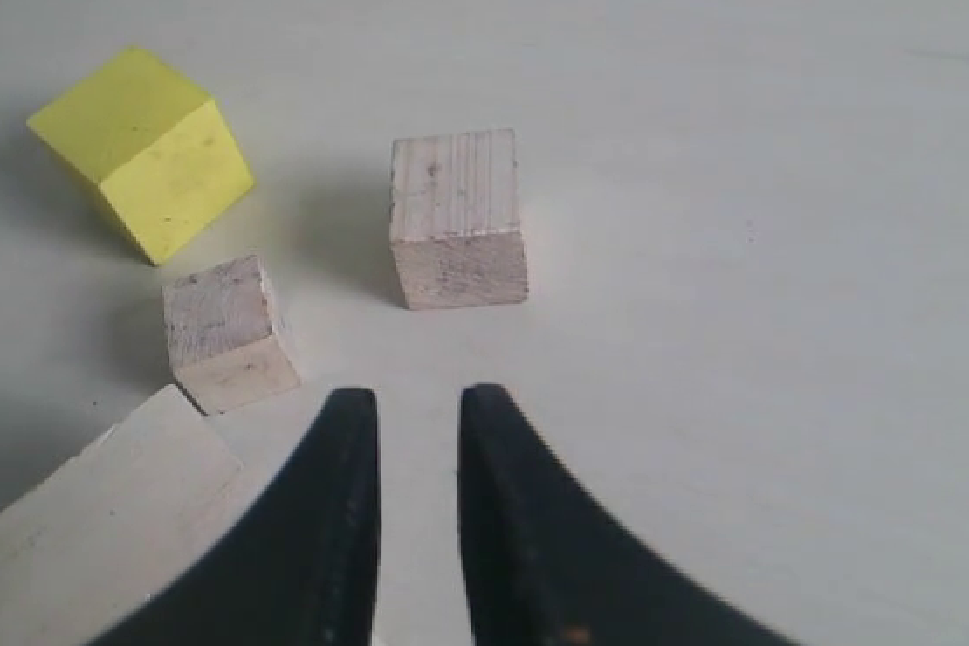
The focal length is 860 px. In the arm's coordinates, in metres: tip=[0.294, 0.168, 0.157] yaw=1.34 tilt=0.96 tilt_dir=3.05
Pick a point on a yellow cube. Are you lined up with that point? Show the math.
Yellow cube: pixel (140, 135)
Going straight down, the gripper lands at: (514, 643)
Offset right in the picture ≈ -0.139 m
Offset up in the picture ≈ 0.187 m
Picture right, in the arm's axes = (cos(yaw), sin(yaw)) = (cos(1.34), sin(1.34)) = (0.229, 0.973)
Picture up, in the arm's axes = (-sin(yaw), cos(yaw)) = (-0.973, 0.229)
Move = offset right × picture right + offset up × picture up = -0.139 × (0.229, 0.973) + 0.187 × (-0.973, 0.229) = (-0.214, -0.092) m
New position = tip + move = (0.294, 0.168) + (-0.214, -0.092) = (0.080, 0.076) m
Length of the move = √((-0.214)² + (-0.092)²) = 0.233 m
Lined up (within 0.02 m)? 0.233 ≥ 0.02, so no
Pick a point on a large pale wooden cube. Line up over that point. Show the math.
Large pale wooden cube: pixel (458, 248)
Going straight down, the gripper lands at: (514, 643)
Offset right in the picture ≈ -0.010 m
Offset up in the picture ≈ 0.125 m
Picture right, in the arm's axes = (cos(yaw), sin(yaw)) = (cos(1.34), sin(1.34)) = (0.229, 0.973)
Picture up, in the arm's axes = (-sin(yaw), cos(yaw)) = (-0.973, 0.229)
Move = offset right × picture right + offset up × picture up = -0.010 × (0.229, 0.973) + 0.125 × (-0.973, 0.229) = (-0.124, 0.019) m
New position = tip + move = (0.294, 0.168) + (-0.124, 0.019) = (0.170, 0.187) m
Length of the move = √((-0.124)² + 0.019²) = 0.125 m
Already lined up (within 0.02 m)? 0.125 ≥ 0.02, so no
